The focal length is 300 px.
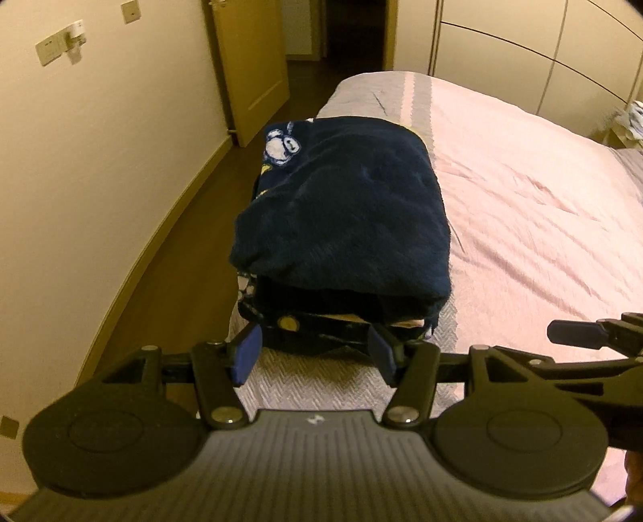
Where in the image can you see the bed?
(523, 225)

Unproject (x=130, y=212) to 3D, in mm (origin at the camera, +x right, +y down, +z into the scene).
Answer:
(-802, -220, 1069)

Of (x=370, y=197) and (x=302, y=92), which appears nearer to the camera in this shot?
(x=370, y=197)

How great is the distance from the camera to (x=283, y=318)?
1.191 feet

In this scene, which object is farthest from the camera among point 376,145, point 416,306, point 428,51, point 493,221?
point 428,51

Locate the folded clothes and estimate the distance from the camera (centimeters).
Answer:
(342,225), 26.8 centimeters

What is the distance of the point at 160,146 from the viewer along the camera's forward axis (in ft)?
3.707

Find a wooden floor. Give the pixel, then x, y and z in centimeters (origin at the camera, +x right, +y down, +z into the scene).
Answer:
(193,225), at (-61.7, -19.2, 136.3)

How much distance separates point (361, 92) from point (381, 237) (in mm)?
821

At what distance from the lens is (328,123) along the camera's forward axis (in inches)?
14.68

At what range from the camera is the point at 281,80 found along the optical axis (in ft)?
6.052

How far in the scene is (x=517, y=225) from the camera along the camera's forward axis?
0.579 meters

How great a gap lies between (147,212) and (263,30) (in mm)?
1316

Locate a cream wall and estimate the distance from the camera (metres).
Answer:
[101, 141], 0.807 metres

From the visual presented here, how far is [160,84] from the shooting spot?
992mm

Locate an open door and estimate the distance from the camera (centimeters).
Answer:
(249, 68), 145.0 centimeters

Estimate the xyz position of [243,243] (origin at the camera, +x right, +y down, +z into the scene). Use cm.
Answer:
(-6.6, -1.8, 25.2)

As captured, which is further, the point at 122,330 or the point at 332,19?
the point at 332,19

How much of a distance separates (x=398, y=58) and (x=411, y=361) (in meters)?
2.206

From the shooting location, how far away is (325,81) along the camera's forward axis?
226.0cm

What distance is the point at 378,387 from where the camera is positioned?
0.384 m

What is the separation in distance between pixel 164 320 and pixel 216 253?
1.228 ft
